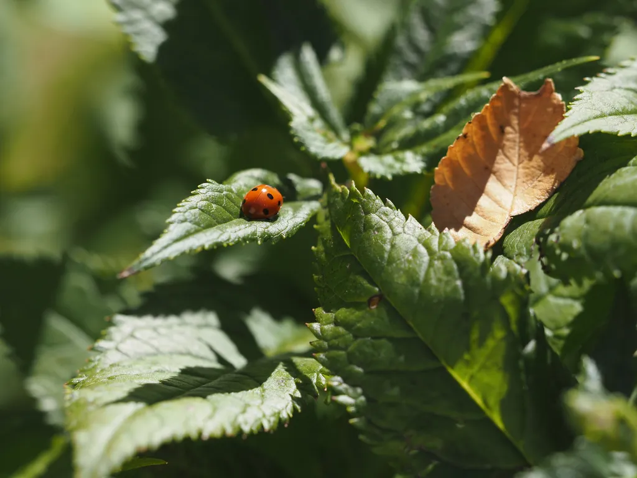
Would a 1 centimetre slot accommodate the green leaf located at 446,327 widthwise?
Answer: no
How wide should I open the fingers to get around the dry brown leaf located at 502,164, in cm?
Answer: Approximately 1.8 centimetres.
How far is the red ladybug shell from me, looking through this camera, in cm?
Answer: 15.6 centimetres, roughly.
How far is the sunlit leaf located at 224,217 from me, looking through this camera, in cm?
Answer: Somewhere near 14.9 centimetres.
Length of the straight line joining the sunlit leaf located at 224,217 and the dry brown leaf located at 502,164, in cm?
Answer: Approximately 4.8 centimetres.
I'd like to know the distance between the green leaf located at 446,327 and the red ladybug shell located at 262,203. Give it in cm.
Answer: approx 3.9 centimetres
